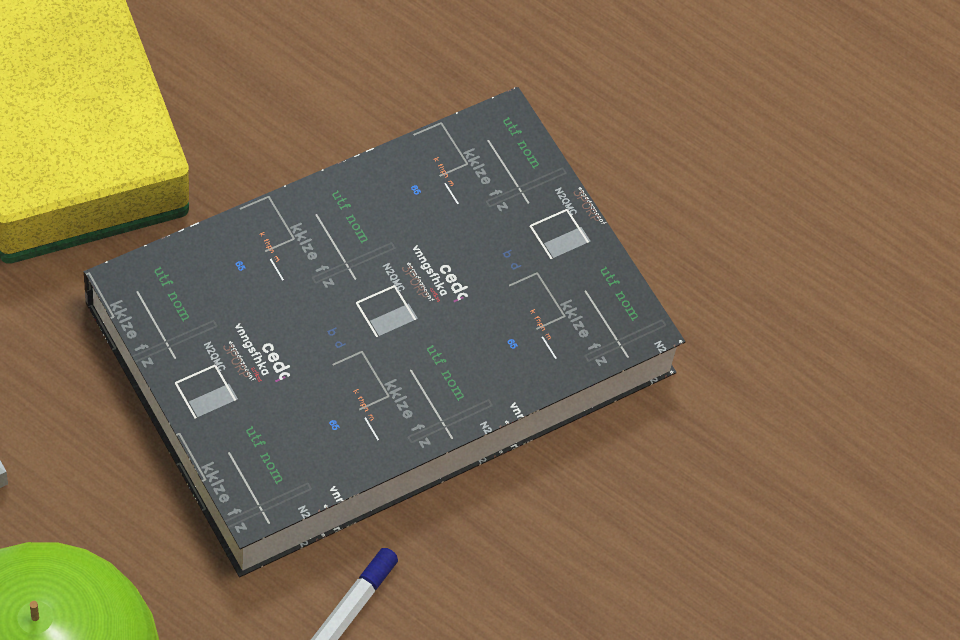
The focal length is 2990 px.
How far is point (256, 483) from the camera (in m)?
1.016
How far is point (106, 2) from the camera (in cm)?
109.8
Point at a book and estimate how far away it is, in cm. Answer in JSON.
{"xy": [380, 327], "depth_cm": 104.9}
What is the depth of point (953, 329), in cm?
109.6
